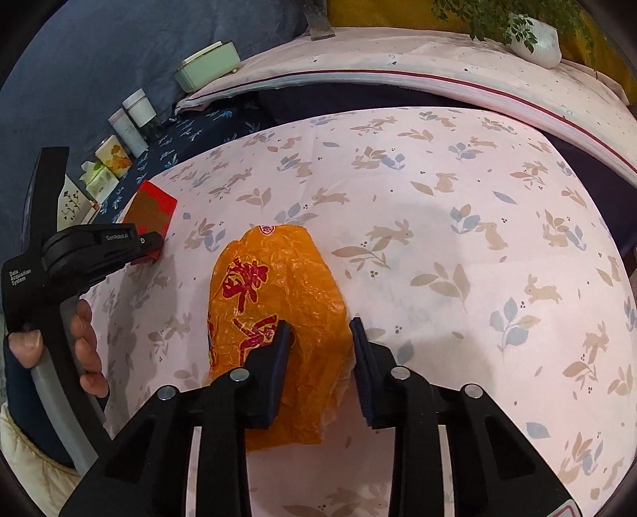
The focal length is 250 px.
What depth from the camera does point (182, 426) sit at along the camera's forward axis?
0.189 ft

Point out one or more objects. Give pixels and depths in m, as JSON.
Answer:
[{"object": "crumpled orange plastic bag", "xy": [275, 302], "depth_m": 0.119}]

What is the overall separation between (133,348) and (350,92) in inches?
17.52

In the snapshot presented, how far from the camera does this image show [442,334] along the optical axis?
11.2cm

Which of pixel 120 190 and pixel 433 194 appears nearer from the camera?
pixel 433 194

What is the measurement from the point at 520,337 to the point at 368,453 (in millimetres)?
98

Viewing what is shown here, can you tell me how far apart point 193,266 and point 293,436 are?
154 millimetres

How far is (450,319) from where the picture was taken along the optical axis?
4.51 inches

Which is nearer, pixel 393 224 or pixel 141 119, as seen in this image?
pixel 393 224

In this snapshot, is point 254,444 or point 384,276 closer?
point 254,444

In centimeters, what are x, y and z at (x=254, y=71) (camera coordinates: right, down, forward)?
(-13.9, -42.0, 39.0)

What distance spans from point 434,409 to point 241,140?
35.4 cm

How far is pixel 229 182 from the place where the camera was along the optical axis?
234 millimetres

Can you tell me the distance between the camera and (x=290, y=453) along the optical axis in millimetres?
99

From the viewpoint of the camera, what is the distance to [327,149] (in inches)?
8.62

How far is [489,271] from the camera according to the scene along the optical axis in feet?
0.395

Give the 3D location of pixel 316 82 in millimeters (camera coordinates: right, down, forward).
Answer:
(-6, -310, 329)

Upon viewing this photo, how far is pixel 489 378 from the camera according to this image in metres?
0.092
